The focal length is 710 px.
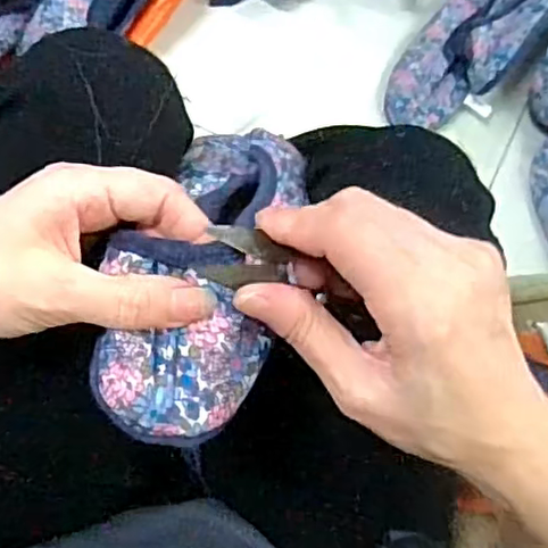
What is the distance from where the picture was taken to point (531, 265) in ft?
3.115

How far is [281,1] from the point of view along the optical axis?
2.898 ft

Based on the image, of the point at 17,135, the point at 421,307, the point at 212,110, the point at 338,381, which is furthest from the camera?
the point at 212,110

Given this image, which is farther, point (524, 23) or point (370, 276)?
point (524, 23)

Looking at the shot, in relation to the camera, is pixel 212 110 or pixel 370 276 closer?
pixel 370 276

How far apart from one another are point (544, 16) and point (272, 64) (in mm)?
312

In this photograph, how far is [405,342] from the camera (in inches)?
9.76

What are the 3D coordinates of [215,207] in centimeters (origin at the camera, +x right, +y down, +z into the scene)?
(-3.0, -3.3, 35.4)

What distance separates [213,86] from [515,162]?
1.292ft

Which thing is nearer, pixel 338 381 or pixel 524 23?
pixel 338 381

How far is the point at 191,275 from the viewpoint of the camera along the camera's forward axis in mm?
275

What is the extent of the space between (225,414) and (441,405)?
81mm

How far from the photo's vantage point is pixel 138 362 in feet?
0.851

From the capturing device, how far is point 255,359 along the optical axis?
0.296 m

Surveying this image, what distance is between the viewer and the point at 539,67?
0.920m

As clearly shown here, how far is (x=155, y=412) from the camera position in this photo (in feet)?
0.849

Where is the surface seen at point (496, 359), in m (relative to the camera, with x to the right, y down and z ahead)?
(0.079, 0.031, 0.267)

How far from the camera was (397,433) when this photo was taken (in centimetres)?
26.9

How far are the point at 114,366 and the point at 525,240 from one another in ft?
2.582

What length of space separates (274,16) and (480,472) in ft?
2.403

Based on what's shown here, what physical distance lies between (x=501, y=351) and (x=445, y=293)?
36 millimetres

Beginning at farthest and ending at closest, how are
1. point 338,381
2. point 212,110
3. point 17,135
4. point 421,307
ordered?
point 212,110 → point 17,135 → point 338,381 → point 421,307

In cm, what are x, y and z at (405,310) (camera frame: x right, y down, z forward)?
(4.3, 1.3, 24.5)
